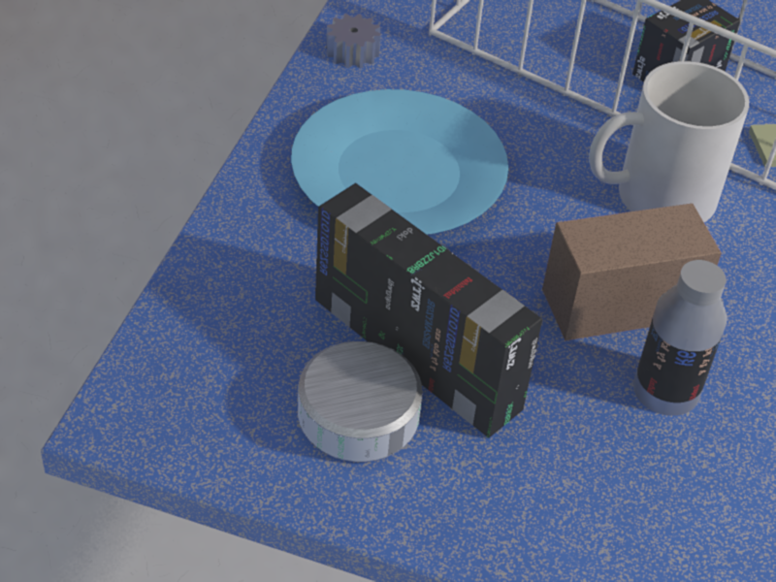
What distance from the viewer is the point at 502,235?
1117mm

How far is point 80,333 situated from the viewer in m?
1.958

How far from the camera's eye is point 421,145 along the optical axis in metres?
1.179

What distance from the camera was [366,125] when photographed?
118.6 centimetres

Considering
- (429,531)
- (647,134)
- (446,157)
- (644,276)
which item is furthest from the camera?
(446,157)

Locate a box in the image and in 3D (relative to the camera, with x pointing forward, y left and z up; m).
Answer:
[621, 267], at (0.997, -0.166, 0.017)

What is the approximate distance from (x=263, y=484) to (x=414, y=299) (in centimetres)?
16.1

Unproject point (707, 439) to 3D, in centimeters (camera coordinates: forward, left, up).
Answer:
(98.9, -22.5, -10.5)

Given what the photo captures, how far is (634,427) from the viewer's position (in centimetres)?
99.3

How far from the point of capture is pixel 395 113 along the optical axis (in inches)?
47.02

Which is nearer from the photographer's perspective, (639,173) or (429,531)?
(429,531)

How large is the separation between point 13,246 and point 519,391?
4.181 ft

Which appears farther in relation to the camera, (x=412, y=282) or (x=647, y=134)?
(x=647, y=134)

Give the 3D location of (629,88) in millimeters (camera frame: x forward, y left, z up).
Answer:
(1253, -215, 181)

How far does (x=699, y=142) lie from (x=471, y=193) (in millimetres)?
185

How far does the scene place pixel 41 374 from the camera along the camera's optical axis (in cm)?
190.3

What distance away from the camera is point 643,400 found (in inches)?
39.55

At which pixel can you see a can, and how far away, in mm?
(359,401), 950 mm

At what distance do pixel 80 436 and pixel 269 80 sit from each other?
147.3cm
